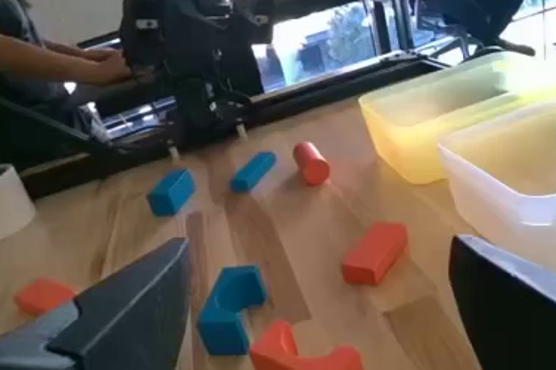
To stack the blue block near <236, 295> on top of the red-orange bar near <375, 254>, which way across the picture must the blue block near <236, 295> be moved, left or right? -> right
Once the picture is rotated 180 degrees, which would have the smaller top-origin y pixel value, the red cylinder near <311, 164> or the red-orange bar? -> the red-orange bar
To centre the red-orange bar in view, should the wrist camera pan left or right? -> right
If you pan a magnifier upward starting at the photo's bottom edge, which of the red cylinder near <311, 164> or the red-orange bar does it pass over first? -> the red-orange bar
